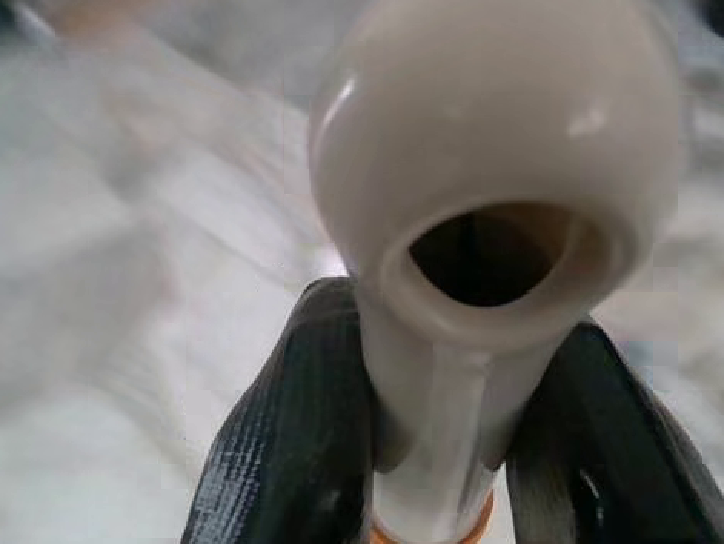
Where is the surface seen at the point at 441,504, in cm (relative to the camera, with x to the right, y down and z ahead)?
(1.2, 3.4, 9.2)

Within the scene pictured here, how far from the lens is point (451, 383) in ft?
0.214

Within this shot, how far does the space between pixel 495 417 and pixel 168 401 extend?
0.949m

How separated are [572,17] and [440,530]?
79 mm

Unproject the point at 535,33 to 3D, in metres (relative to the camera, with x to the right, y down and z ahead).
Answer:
(0.019, -0.027, 0.068)

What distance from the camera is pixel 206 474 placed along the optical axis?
0.207ft

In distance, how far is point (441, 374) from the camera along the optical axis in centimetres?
6.4

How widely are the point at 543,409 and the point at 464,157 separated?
3.1cm

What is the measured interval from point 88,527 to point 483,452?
3.184ft

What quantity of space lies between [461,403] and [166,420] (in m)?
0.942

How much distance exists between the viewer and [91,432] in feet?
3.175

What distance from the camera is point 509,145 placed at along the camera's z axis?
0.218 feet

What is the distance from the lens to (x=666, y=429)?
6.5 centimetres

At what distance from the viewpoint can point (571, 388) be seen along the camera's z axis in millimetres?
70

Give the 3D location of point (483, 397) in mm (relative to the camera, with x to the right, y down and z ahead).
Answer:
(13, 14, 67)

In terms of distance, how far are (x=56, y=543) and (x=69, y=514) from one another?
0.132 ft

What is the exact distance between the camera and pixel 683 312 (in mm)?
847

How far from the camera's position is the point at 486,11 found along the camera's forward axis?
7.0cm
